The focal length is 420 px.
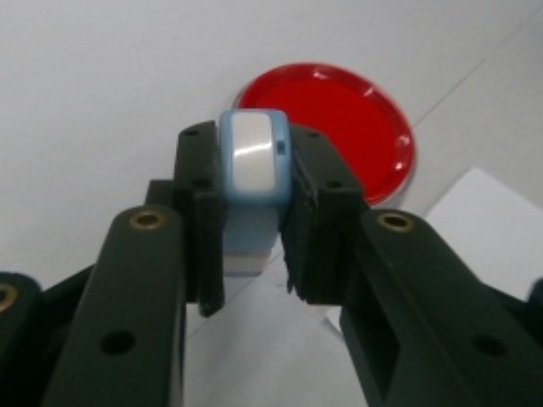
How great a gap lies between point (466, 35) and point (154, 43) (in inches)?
6.95

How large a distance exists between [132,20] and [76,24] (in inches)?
1.10

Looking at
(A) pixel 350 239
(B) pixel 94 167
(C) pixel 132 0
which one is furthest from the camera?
(C) pixel 132 0

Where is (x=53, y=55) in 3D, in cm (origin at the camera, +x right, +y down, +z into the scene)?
(-10.3, -7.0, 18.6)

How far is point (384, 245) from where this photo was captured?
0.07 meters

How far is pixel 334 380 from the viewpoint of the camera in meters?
0.14

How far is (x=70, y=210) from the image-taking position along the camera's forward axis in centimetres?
15.1

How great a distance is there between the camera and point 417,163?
0.20 m

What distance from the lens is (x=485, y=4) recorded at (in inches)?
10.75

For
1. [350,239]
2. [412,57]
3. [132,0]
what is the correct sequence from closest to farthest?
[350,239], [132,0], [412,57]

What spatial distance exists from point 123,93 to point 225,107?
0.154 feet

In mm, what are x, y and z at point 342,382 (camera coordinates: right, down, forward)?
(23, 59, 143)

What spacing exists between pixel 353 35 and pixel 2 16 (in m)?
0.18

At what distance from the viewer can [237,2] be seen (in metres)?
0.23

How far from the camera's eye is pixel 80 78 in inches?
7.17

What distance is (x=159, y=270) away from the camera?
0.211 ft

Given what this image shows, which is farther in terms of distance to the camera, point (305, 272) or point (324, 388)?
point (324, 388)

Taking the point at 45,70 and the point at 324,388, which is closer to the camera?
the point at 324,388

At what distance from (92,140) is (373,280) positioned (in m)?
0.14

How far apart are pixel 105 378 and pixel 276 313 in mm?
108

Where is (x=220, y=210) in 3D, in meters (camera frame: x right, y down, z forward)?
(-0.011, 0.001, 0.085)

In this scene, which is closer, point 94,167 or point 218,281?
point 218,281

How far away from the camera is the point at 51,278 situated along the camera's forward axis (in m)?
0.14
